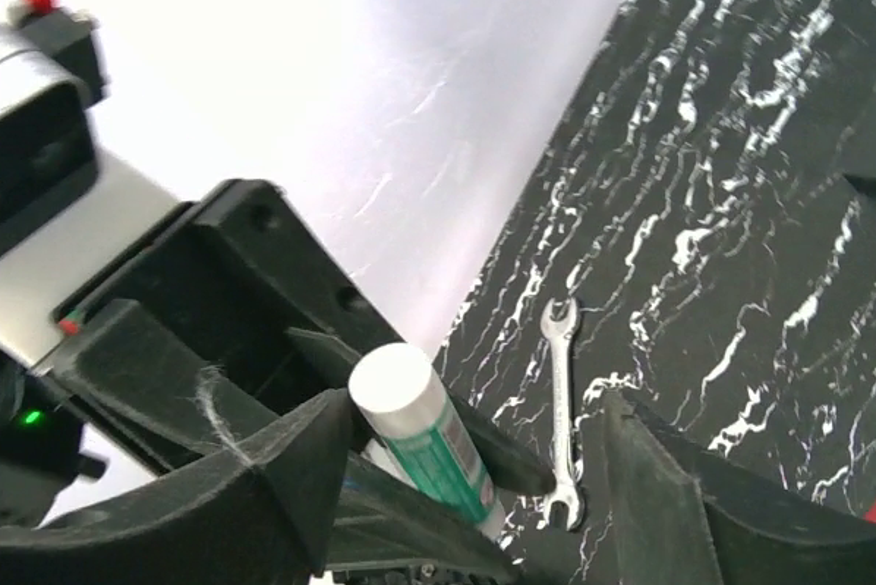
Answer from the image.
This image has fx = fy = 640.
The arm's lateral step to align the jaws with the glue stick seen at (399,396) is 0.6 inches left.
